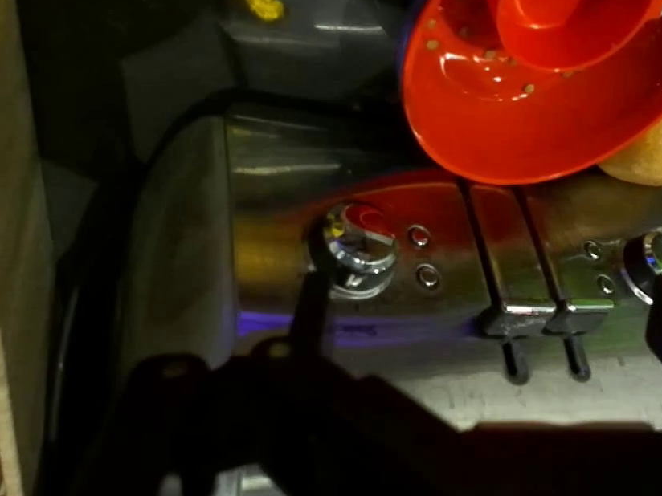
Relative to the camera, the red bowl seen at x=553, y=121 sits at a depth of 0.28 m.
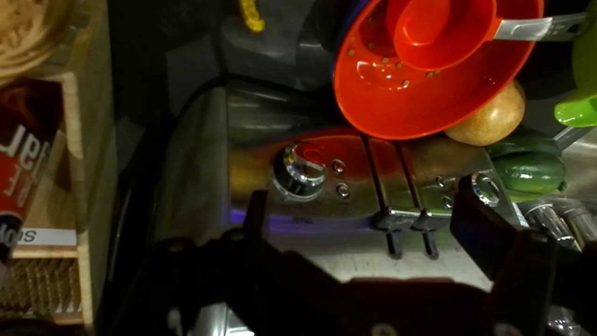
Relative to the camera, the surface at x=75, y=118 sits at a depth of 0.17 m.
